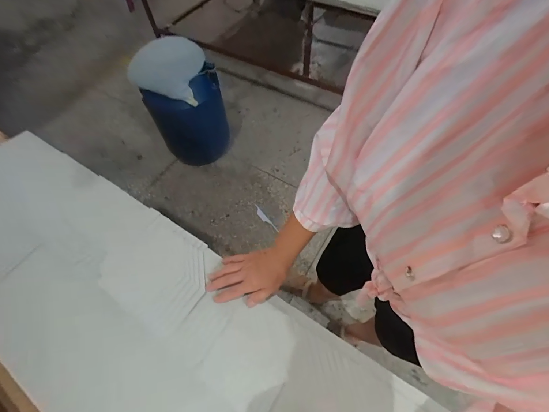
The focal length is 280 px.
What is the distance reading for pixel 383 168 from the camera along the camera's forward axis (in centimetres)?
26.7

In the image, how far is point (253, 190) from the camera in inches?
59.10

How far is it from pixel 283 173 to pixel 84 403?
1271 millimetres

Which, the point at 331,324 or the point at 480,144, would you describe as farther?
the point at 331,324

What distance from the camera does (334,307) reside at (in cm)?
117.2

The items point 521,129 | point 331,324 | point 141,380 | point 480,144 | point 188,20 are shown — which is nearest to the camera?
point 521,129

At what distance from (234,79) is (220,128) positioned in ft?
2.19

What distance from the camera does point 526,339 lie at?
185 millimetres

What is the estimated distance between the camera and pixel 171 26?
1.95 metres

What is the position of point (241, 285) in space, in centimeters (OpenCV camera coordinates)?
(-6.2, 14.9, 51.9)

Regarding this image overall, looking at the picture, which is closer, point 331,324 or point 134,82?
point 331,324

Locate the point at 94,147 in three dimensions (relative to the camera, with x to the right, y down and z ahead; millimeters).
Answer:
(-993, -323, 1524)

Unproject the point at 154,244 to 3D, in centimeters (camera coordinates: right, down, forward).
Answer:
(-25.9, 8.3, 59.6)

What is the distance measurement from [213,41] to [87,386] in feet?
8.48

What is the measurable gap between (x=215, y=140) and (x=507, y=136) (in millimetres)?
1494

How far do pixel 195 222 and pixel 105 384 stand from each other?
97.5 centimetres

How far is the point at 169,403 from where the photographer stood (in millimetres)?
452

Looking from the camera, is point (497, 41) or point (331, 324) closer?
point (497, 41)

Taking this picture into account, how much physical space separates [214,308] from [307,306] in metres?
0.78

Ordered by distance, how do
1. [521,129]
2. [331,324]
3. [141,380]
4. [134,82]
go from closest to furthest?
[521,129] < [141,380] < [331,324] < [134,82]

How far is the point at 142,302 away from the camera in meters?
0.52

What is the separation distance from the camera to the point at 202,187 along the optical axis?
1.52 metres

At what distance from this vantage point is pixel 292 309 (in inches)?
20.08
